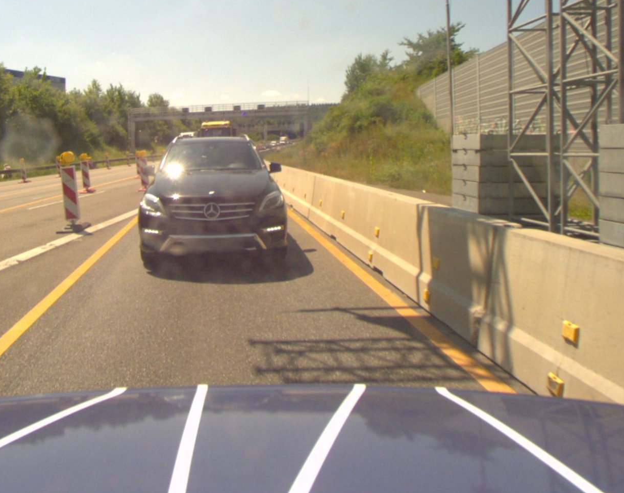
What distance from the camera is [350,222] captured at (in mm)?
6997

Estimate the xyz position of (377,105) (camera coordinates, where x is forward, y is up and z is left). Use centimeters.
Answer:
(3344, 1000, -440)

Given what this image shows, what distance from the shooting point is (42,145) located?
44185 mm

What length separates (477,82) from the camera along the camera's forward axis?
26.2 metres

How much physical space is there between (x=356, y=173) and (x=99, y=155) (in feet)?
145

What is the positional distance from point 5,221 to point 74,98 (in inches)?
2551

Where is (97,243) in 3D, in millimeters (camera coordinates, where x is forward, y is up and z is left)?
(7857, -19, 3840)

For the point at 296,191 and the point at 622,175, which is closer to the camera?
the point at 622,175

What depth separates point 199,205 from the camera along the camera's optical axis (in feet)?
18.6

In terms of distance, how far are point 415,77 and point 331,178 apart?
25.6 m

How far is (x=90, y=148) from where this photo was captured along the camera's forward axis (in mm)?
54040

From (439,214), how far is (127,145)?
217 feet

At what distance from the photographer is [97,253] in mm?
7090

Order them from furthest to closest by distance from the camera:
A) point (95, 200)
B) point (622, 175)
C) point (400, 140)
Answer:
point (400, 140), point (95, 200), point (622, 175)

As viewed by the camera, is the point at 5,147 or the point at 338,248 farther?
the point at 5,147

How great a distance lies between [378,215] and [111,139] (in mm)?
66749

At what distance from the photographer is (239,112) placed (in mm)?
63936

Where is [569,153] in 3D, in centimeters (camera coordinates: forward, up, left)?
(630, 117, -296)

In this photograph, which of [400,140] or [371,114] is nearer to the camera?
[400,140]

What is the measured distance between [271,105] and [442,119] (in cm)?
3568

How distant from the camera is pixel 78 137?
172 ft

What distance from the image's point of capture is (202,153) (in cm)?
700

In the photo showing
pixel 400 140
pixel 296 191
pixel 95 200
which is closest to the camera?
pixel 296 191
